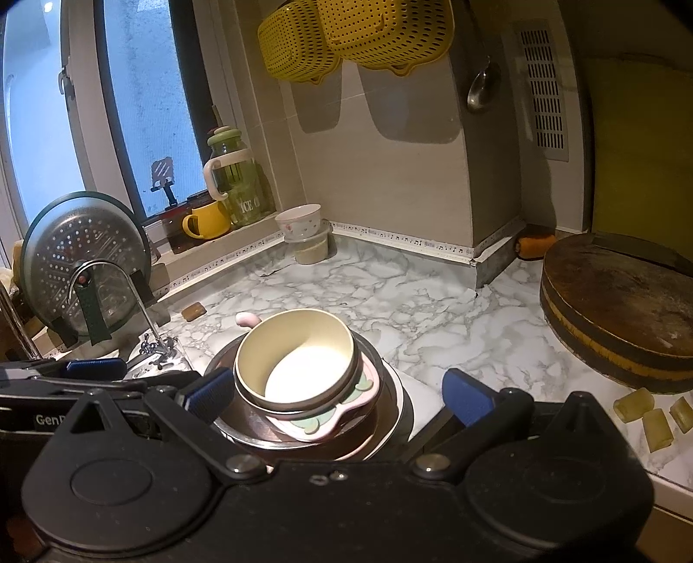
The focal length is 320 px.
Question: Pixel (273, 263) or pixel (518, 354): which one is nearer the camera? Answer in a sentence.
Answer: I'd say pixel (518, 354).

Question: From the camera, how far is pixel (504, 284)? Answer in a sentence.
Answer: Pixel (504, 284) sits about 52.9 cm away.

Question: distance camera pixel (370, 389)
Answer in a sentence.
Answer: Its depth is about 27.5 cm.

